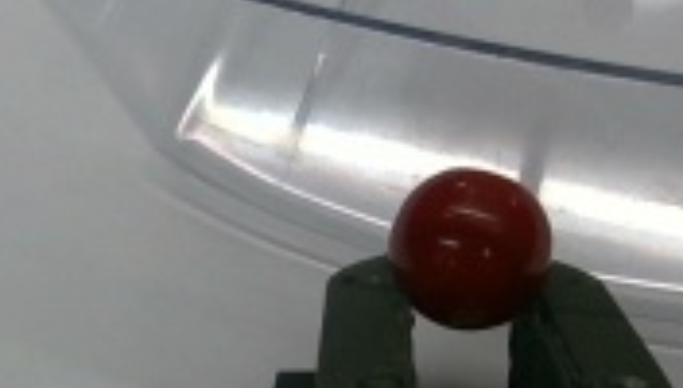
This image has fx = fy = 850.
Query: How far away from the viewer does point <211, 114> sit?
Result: 15.1 centimetres from the camera.
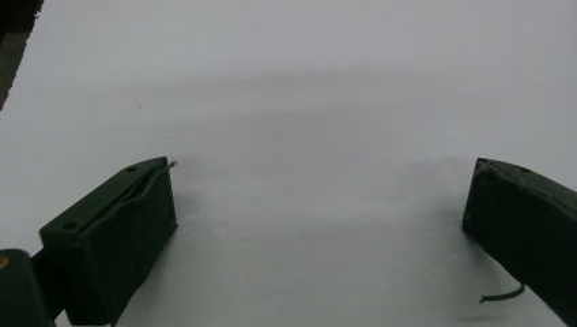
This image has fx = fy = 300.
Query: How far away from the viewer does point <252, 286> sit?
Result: 9.2 centimetres from the camera.
